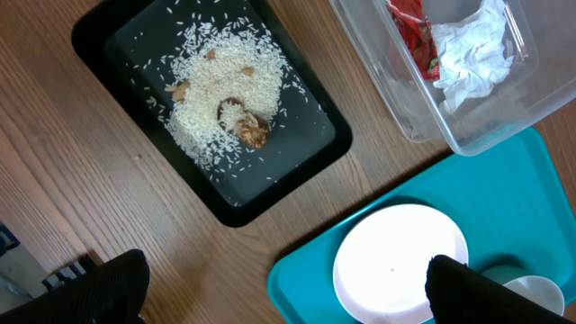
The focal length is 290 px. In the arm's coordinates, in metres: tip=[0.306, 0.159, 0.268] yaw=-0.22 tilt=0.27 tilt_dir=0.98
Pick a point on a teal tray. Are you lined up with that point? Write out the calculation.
Teal tray: pixel (497, 190)
Where the gripper would land: (266, 145)
Offset right in the picture ≈ 0.317 m
Offset up in the picture ≈ -0.061 m
Picture right, in the arm's axes = (cos(yaw), sin(yaw)) = (cos(-0.22), sin(-0.22)) = (0.976, -0.218)
Picture up, in the arm's axes = (-sin(yaw), cos(yaw)) = (0.218, 0.976)
Move = offset right × picture right + offset up × picture up = 0.317 × (0.976, -0.218) + (-0.061) × (0.218, 0.976) = (0.296, -0.129) m
Goal = tip + move = (0.306, 0.159) + (0.296, -0.129) = (0.602, 0.030) m
Distance to move = √(0.296² + (-0.129)²) = 0.323 m
Lined up (within 0.02 m)? 0.323 ≥ 0.02, so no
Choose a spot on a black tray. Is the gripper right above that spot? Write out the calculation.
Black tray: pixel (124, 32)
Where the gripper would land: (266, 145)
Offset right in the picture ≈ -0.157 m
Offset up in the picture ≈ 0.126 m
Picture right, in the arm's axes = (cos(yaw), sin(yaw)) = (cos(-0.22), sin(-0.22)) = (0.976, -0.218)
Picture up, in the arm's axes = (-sin(yaw), cos(yaw)) = (0.218, 0.976)
Move = offset right × picture right + offset up × picture up = -0.157 × (0.976, -0.218) + 0.126 × (0.218, 0.976) = (-0.126, 0.157) m
Goal = tip + move = (0.306, 0.159) + (-0.126, 0.157) = (0.180, 0.316) m
Distance to move = √((-0.126)² + 0.157²) = 0.201 m
Lined up (within 0.02 m)? 0.201 ≥ 0.02, so no
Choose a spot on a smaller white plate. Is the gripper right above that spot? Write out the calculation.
Smaller white plate: pixel (391, 246)
Where the gripper would land: (266, 145)
Offset right in the picture ≈ 0.170 m
Offset up in the picture ≈ -0.139 m
Picture right, in the arm's axes = (cos(yaw), sin(yaw)) = (cos(-0.22), sin(-0.22)) = (0.976, -0.218)
Picture up, in the arm's axes = (-sin(yaw), cos(yaw)) = (0.218, 0.976)
Move = offset right × picture right + offset up × picture up = 0.170 × (0.976, -0.218) + (-0.139) × (0.218, 0.976) = (0.136, -0.173) m
Goal = tip + move = (0.306, 0.159) + (0.136, -0.173) = (0.442, -0.014) m
Distance to move = √(0.136² + (-0.173)²) = 0.220 m
Lined up (within 0.02 m)? 0.220 ≥ 0.02, so no
